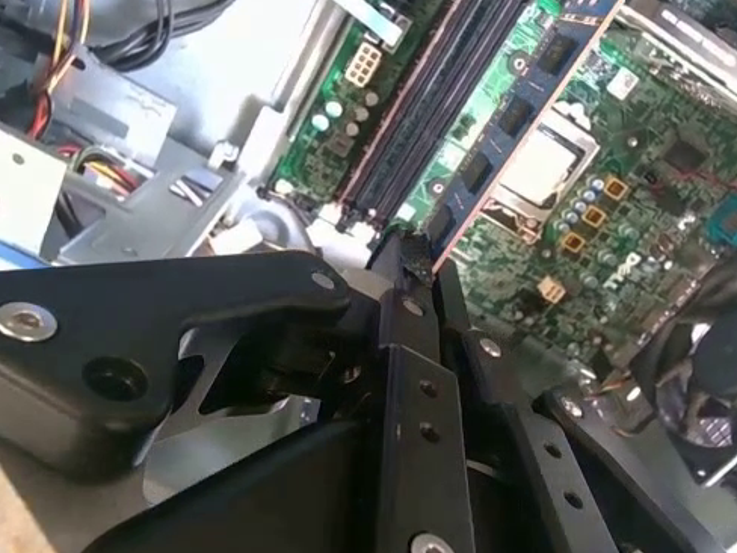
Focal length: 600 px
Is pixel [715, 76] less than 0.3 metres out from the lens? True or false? true
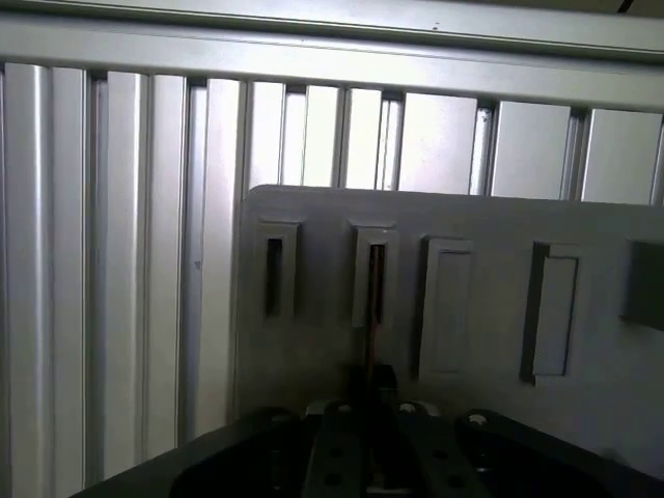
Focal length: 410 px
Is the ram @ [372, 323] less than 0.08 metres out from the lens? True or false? false
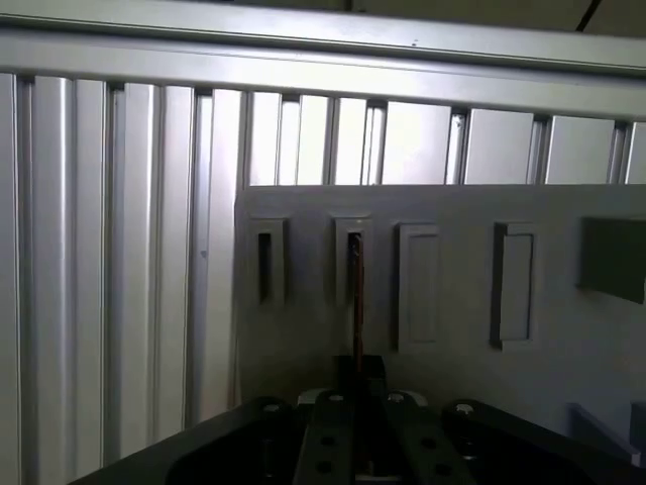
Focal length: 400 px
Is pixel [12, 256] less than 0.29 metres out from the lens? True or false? true
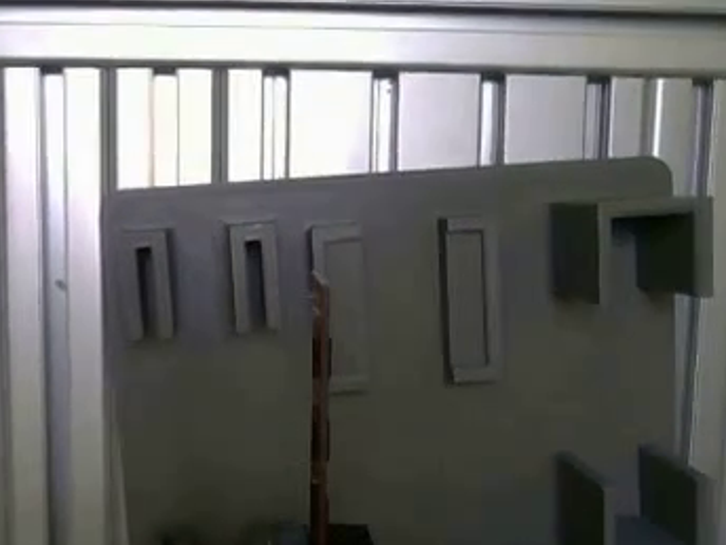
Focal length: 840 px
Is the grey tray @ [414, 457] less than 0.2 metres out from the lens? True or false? false
